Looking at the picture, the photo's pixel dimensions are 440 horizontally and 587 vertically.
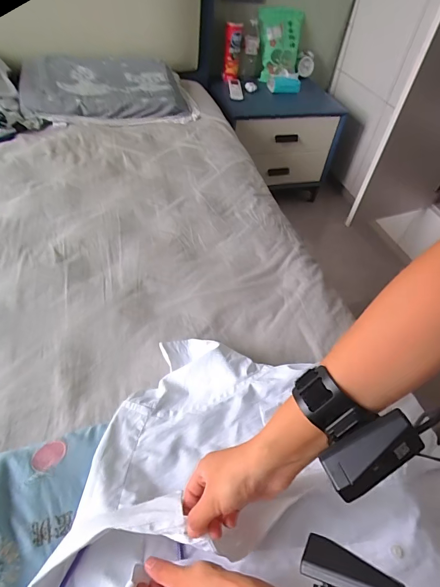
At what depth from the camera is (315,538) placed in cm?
29.1

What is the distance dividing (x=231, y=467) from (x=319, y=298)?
46.8 centimetres

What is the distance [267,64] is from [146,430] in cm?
167.7

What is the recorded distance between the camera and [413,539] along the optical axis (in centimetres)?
38.3

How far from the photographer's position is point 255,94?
1505 mm

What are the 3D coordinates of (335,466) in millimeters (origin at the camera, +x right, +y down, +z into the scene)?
(83, 124, 258)

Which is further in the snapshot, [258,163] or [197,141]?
[258,163]

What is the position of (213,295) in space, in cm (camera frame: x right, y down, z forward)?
(-1.3, 0.4, 70.3)

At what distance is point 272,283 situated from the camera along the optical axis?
2.458 feet

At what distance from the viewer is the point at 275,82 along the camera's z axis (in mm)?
1536

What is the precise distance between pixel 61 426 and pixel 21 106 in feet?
3.380

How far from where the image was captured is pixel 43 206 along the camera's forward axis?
2.832 ft

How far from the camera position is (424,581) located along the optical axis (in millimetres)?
377

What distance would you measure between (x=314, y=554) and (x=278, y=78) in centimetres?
169.6

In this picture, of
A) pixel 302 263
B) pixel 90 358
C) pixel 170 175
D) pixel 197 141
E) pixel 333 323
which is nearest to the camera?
pixel 90 358

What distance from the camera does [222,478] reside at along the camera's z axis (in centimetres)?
31.0

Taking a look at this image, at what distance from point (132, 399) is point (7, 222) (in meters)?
0.570

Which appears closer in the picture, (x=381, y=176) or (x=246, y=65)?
(x=381, y=176)

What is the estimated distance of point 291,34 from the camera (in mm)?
1575

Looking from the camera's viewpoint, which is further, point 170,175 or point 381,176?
point 381,176

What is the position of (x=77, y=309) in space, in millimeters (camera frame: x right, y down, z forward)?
(-261, 30, 661)

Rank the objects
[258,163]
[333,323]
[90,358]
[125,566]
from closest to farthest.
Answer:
[125,566]
[90,358]
[333,323]
[258,163]

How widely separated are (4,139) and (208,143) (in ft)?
1.952
